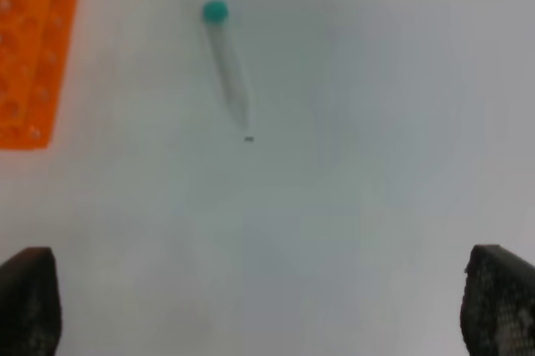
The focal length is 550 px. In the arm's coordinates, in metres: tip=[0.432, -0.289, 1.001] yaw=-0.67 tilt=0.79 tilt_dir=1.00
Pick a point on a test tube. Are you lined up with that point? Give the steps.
Test tube: at (229, 70)
Spot straight below the gripper: (288, 348)
Offset right in the picture ≈ -0.041 m
Offset up in the picture ≈ 0.220 m
Picture right, in the arm's axes = (cos(yaw), sin(yaw)) = (cos(-0.67), sin(-0.67)) = (0.784, -0.621)
Picture up, in the arm's axes = (-sin(yaw), cos(yaw)) = (0.621, 0.784)
Move = offset right × picture right + offset up × picture up = -0.041 × (0.784, -0.621) + 0.220 × (0.621, 0.784) = (0.104, 0.198) m
Goal = tip + move = (0.432, -0.289) + (0.104, 0.198) = (0.536, -0.091) m
Distance to move = √(0.104² + 0.198²) = 0.224 m
Lined up (within 0.02 m)? 0.224 ≥ 0.02, so no
